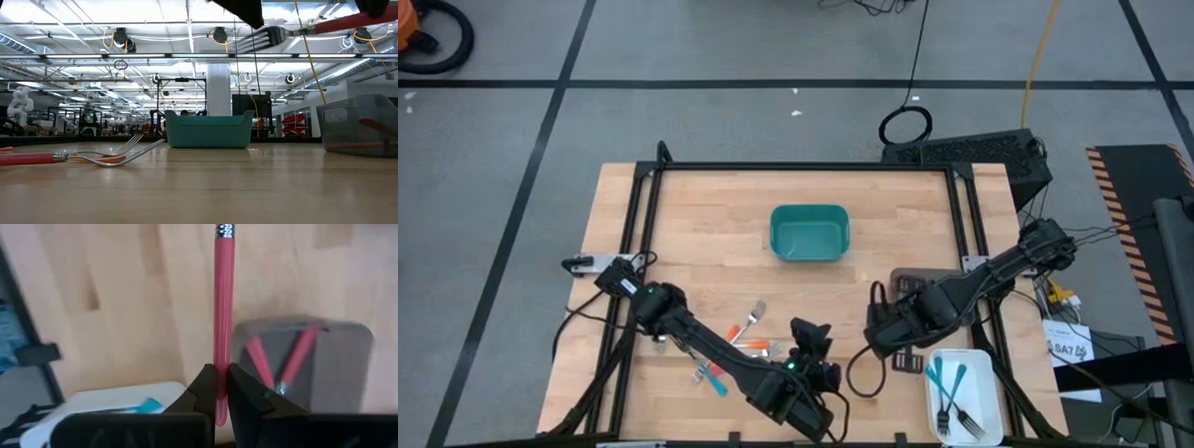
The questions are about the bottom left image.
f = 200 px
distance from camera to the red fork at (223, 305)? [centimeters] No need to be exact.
10cm from the camera.
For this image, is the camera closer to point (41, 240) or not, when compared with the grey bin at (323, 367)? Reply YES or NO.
YES
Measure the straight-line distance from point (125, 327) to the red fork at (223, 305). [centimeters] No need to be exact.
It comes to 21cm.
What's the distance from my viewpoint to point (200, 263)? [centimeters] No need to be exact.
25cm, roughly.
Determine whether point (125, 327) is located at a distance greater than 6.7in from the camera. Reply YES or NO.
YES
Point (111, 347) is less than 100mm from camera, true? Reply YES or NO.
NO
